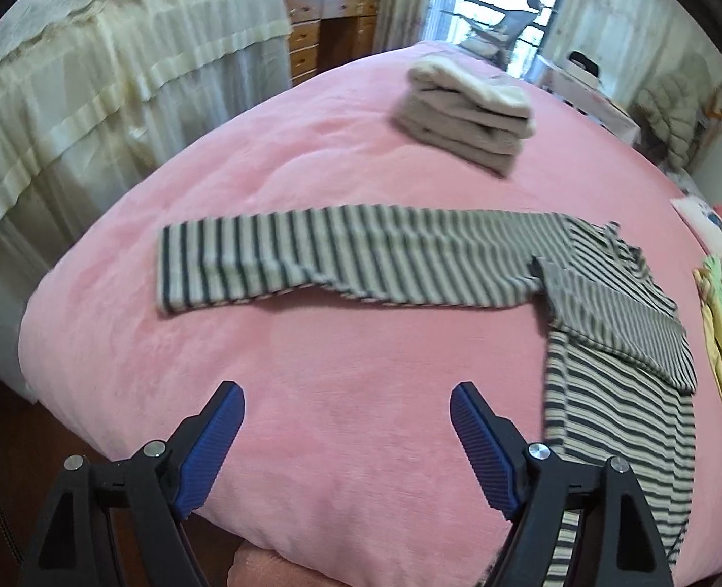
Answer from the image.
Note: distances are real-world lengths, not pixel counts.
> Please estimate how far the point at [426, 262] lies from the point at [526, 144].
About 51.7 cm.
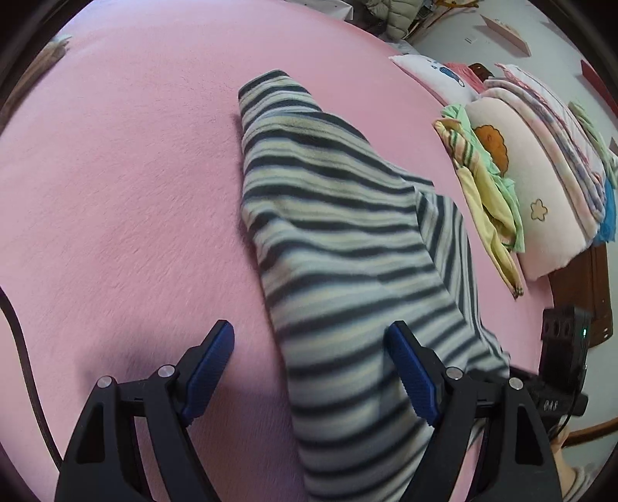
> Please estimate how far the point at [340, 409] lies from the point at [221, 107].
About 23.2 cm.
